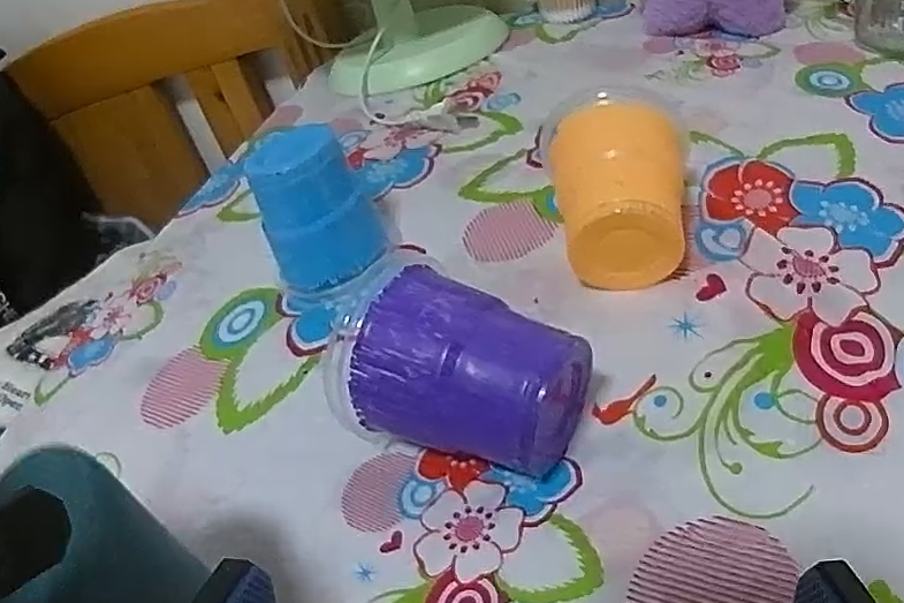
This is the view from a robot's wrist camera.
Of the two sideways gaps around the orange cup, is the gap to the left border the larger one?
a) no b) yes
b)
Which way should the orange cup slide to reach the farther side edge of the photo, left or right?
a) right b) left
b)
